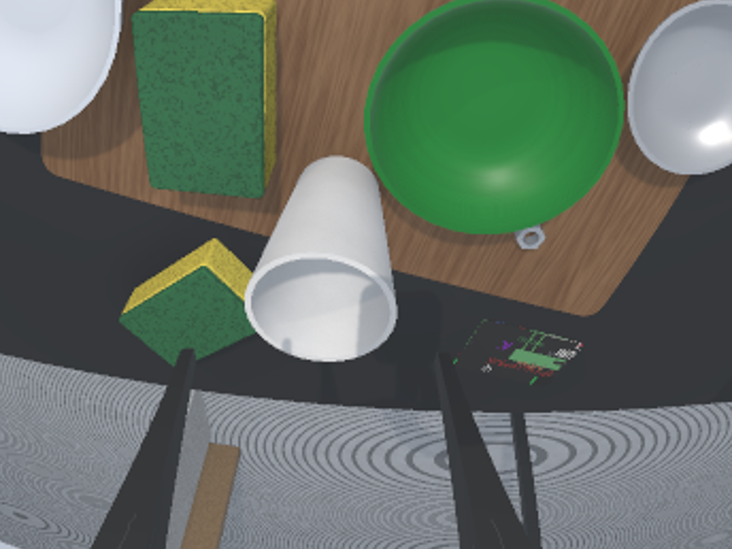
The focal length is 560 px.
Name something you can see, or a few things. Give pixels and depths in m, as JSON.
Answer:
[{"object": "cup", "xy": [318, 290], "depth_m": 0.299}, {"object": "nut", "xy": [533, 239], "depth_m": 0.337}, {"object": "sponge", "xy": [207, 92], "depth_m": 0.246}, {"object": "bowl", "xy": [494, 113], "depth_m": 0.283}]

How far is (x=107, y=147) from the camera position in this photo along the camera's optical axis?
30.9cm

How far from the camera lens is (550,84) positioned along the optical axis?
0.270 metres

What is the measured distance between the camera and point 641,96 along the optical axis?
26.6cm

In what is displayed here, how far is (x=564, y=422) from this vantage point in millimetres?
1955

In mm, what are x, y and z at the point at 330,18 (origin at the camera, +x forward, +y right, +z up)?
(256, -16, 125)

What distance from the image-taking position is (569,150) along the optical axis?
0.925 feet

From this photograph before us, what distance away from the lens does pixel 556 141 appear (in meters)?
0.285

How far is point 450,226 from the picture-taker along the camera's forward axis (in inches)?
11.51

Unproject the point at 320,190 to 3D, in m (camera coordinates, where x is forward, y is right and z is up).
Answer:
(0.275, -0.022, 0.041)

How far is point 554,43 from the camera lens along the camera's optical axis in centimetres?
24.9
